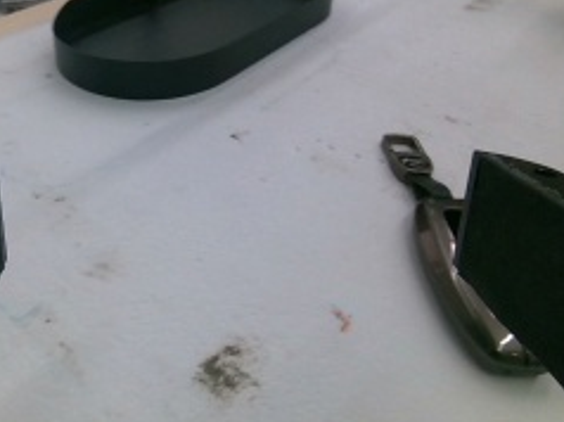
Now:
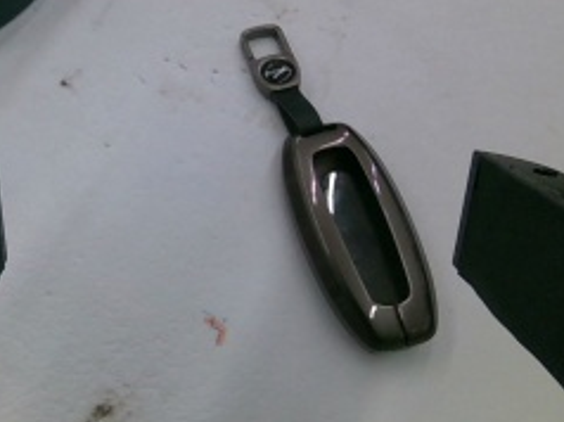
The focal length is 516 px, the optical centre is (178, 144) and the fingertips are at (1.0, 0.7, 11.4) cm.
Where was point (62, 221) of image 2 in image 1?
[218, 218]
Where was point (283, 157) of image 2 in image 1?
[413, 218]
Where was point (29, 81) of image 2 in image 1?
[206, 129]
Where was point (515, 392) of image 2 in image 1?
out of view
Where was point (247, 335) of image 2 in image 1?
[369, 331]
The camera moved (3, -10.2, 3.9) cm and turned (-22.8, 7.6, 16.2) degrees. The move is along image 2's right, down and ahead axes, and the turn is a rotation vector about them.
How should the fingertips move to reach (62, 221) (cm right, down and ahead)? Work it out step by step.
Match in image 1: (218, 218)
Lens distortion: small
Corrected for the turn = (218, 218) rotated by (22.8, -7.6, -16.2) degrees = (139, 7)
Parallax in y = 7 - 221 = -214 px
Pixels from centre = 7 - 144 = -137 px
Depth = (focal length * move down - pixels from centre * move ahead) / parallax = (516 * (-10.2) - (-137) * 3.9) / (-214) = (-5263.2 - (-534.3)) / (-214) = -4728.9 / (-214) = 22.1 cm
Right of the camera = (x - centre x) * depth / focal length = (62 - 178) * 22.1 / 516 = -5.0 cm
Down from the camera = (y - centre y) * depth / focal length = (221 - 144) * 22.1 / 516 = 3.3 cm
From the fingertips = (right, down, depth) - fingertips = (-5.0, 3.3, 22.1) - (1.0, 0.7, 11.4) = (-6.0, 2.6, 10.7) cm
Would the fingertips close on that exact spot? no
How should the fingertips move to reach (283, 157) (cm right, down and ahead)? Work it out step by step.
Match in image 1: (413, 218)
Lens distortion: small
Corrected for the turn = (413, 218) rotated by (22.8, -7.6, -16.2) degrees = (325, -47)
Parallax in y = -47 - 157 = -204 px
Pixels from centre = -47 - 144 = -191 px
Depth = (focal length * move down - pixels from centre * move ahead) / parallax = (516 * (-10.2) - (-191) * 3.9) / (-204) = (-5263.2 - (-744.9)) / (-204) = -4518.3 / (-204) = 22.1 cm
Right of the camera = (x - centre x) * depth / focal length = (283 - 178) * 22.1 / 516 = 4.5 cm
Down from the camera = (y - centre y) * depth / focal length = (157 - 144) * 22.1 / 516 = 0.6 cm
From the fingertips = (right, down, depth) - fingertips = (4.5, 0.6, 22.1) - (1.0, 0.7, 11.4) = (3.5, -0.1, 10.7) cm
Would the fingertips close on that exact spot? no
